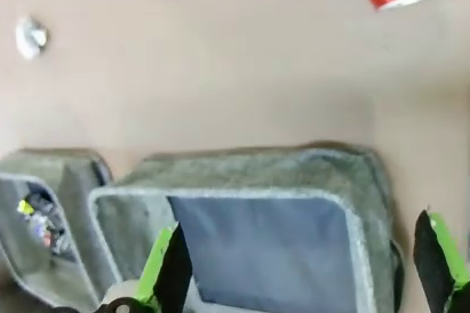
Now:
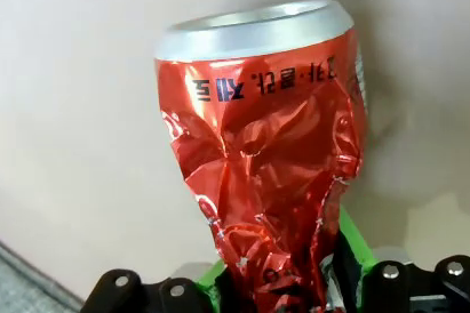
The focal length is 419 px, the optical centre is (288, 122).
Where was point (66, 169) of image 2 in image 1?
[242, 32]
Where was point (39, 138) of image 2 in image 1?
[218, 26]
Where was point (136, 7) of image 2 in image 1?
out of view
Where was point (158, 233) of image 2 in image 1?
[310, 32]
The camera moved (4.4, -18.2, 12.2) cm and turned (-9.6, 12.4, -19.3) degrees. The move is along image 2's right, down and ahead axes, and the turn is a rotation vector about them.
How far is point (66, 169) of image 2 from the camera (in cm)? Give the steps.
Match in image 1: (242, 32)
Lens distortion: too large to triangulate
Depth ≈ 20.4 cm
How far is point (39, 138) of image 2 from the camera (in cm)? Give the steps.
Match in image 1: (218, 26)
Lens distortion: too large to triangulate
Depth ≈ 20.6 cm
